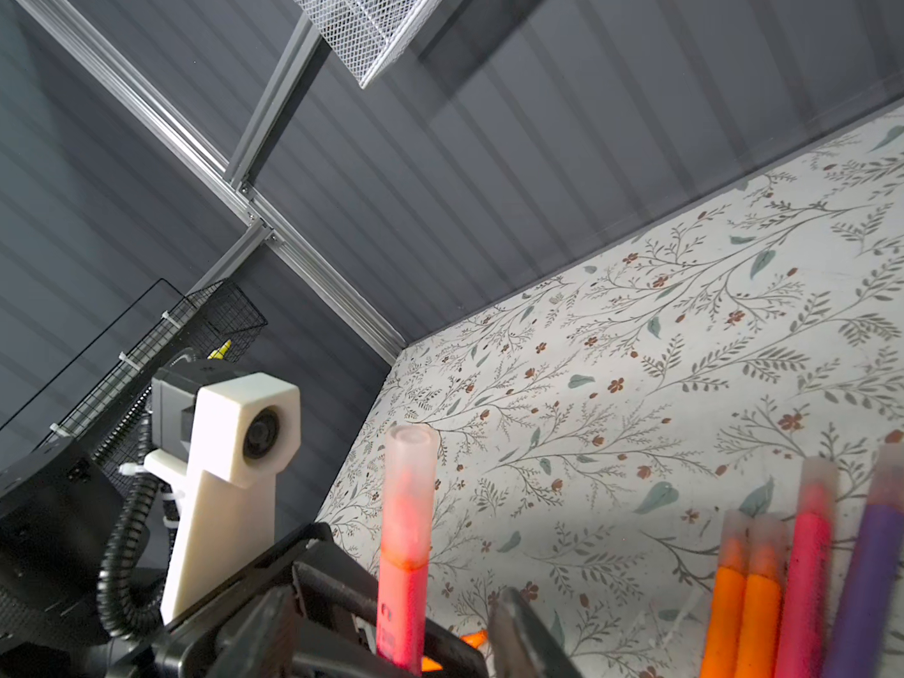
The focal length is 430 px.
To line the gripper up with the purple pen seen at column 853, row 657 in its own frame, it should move 210 millimetres to the right and 109 millimetres down.
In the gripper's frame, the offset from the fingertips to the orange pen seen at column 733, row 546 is 206 millimetres to the right, 117 millimetres down and 120 millimetres forward.
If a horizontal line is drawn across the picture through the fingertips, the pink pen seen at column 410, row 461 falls above it.
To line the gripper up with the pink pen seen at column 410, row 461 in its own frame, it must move 14 millimetres up.
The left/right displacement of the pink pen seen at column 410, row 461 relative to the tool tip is 6 millimetres to the right.
